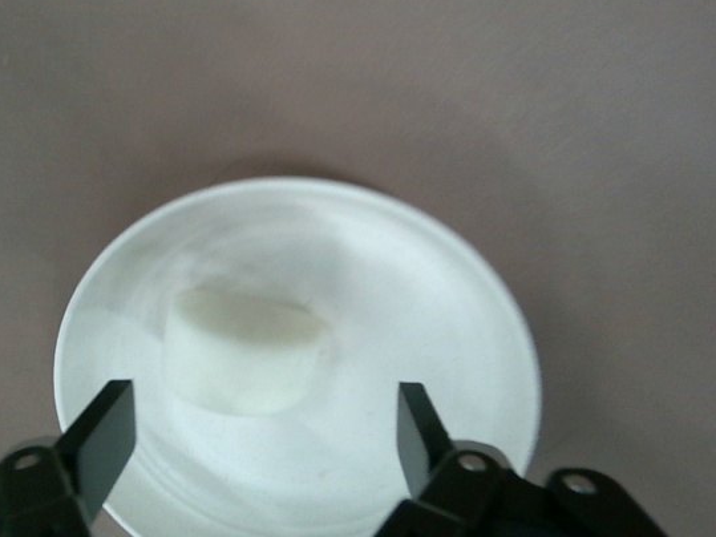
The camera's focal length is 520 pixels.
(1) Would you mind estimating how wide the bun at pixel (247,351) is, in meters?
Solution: 0.065 m
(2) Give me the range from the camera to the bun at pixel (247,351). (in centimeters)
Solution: 20.7 cm
